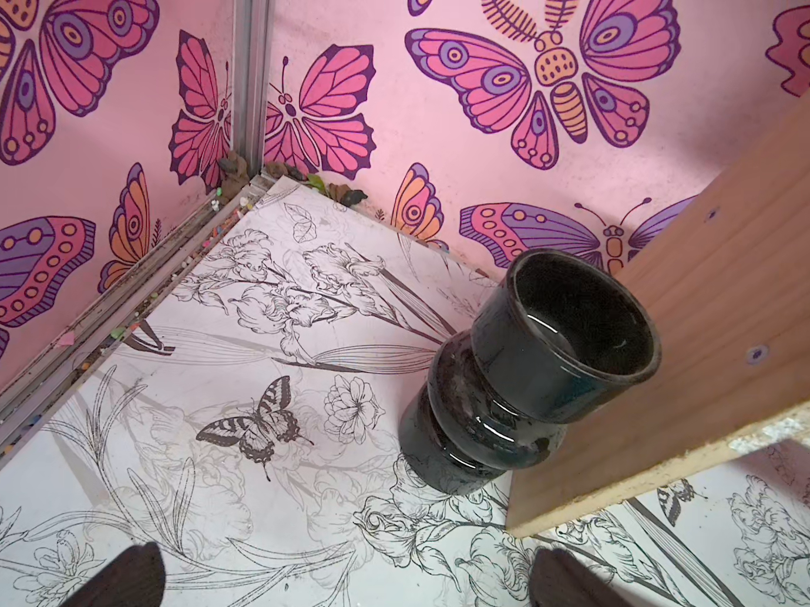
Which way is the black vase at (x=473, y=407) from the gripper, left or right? right
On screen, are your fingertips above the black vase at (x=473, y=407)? no
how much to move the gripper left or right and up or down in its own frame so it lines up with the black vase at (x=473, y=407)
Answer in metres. 0.082 right, 0.062 down
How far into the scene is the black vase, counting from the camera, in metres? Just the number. 0.258
